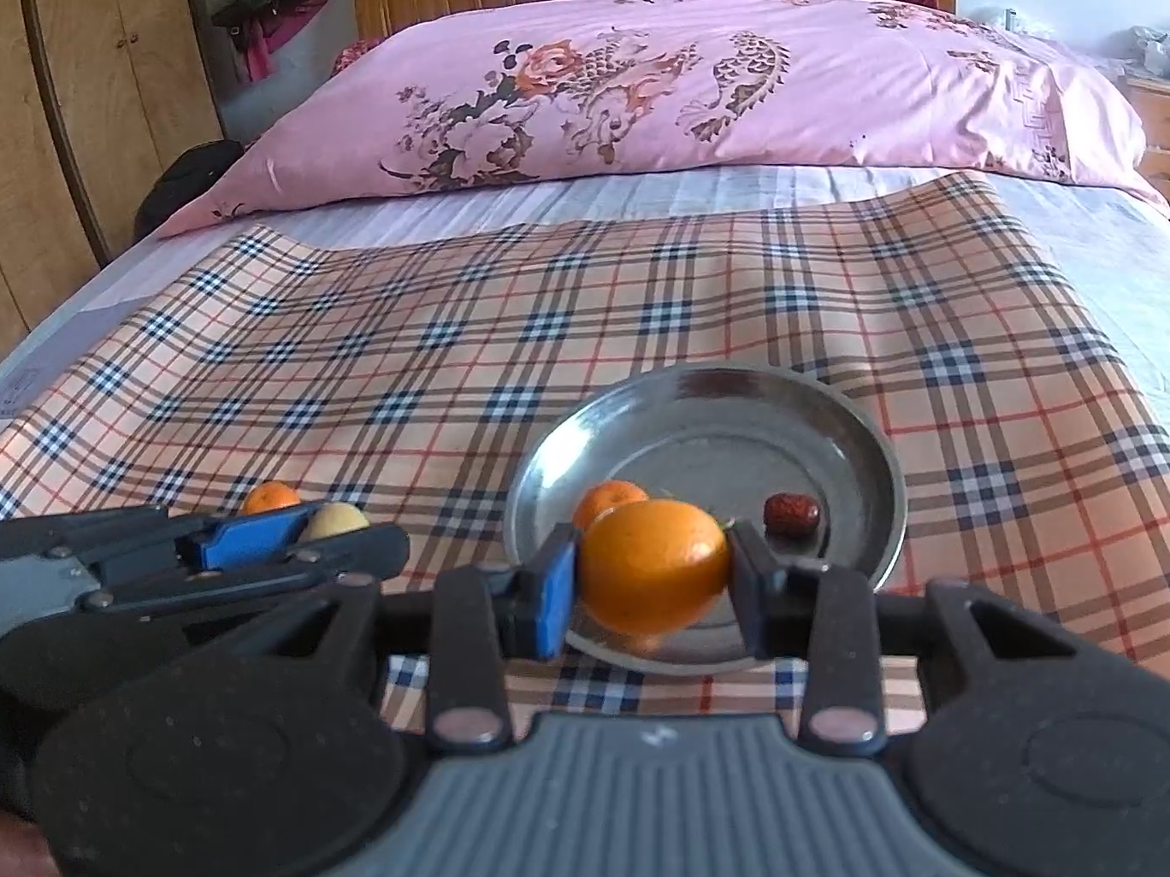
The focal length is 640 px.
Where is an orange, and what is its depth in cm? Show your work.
Location: (652, 563)
Edge pixels: (654, 498), (654, 638)
Apparent size = 638 - 498 = 140 px
True size ~ 2.9 cm
Distance = focal length * true size / apparent size = 640 * 2.9 / 140 = 13.3 cm
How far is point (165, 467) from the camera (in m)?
0.434
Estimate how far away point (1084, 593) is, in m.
0.245
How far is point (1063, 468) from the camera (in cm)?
30.2
